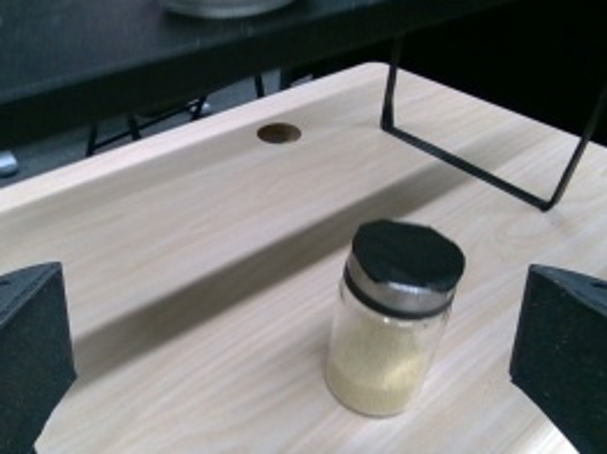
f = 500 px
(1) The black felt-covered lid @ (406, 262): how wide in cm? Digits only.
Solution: 5.0
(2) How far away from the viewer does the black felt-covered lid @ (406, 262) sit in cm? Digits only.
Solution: 24.1
